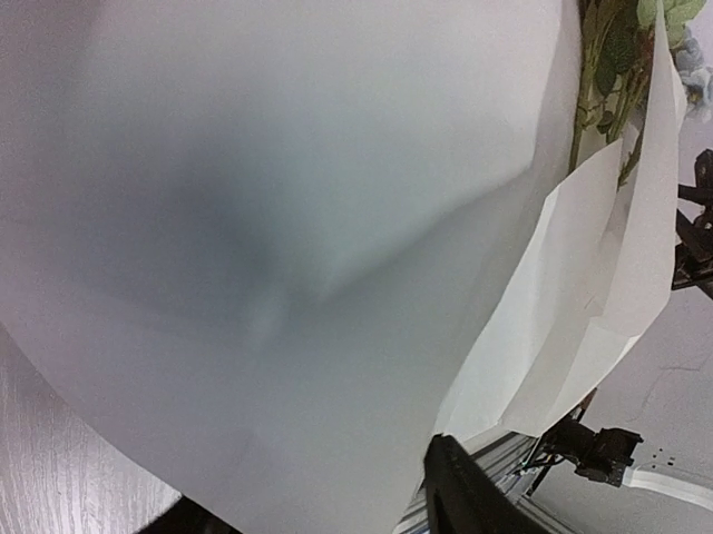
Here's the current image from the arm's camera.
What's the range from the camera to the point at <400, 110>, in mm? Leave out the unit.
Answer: 119
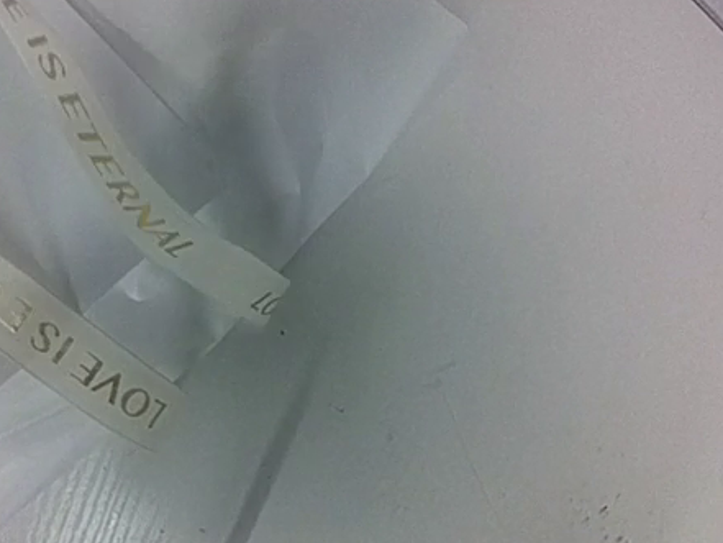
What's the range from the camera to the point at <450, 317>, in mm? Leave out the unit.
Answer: 262
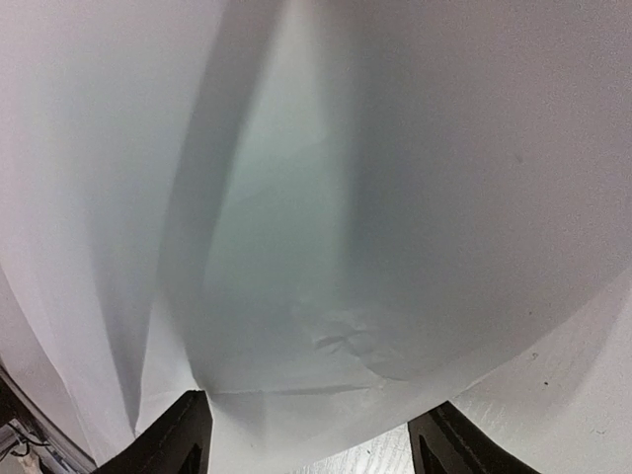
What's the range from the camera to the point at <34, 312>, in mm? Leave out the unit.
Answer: 213
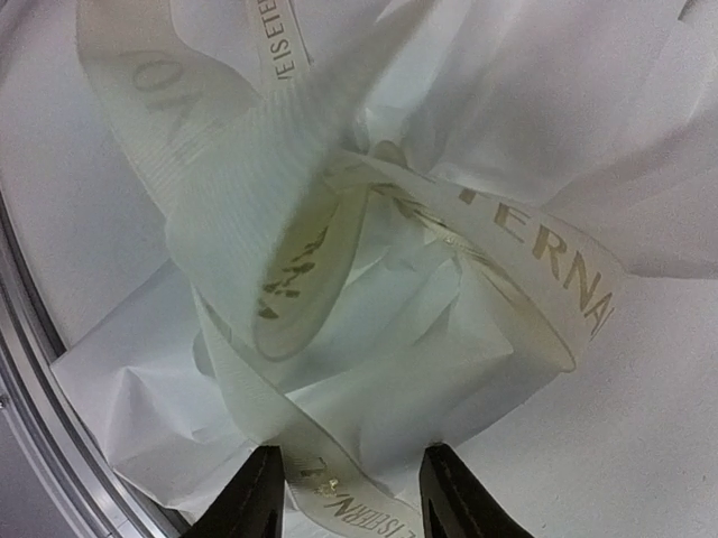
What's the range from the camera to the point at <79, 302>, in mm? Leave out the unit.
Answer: 192
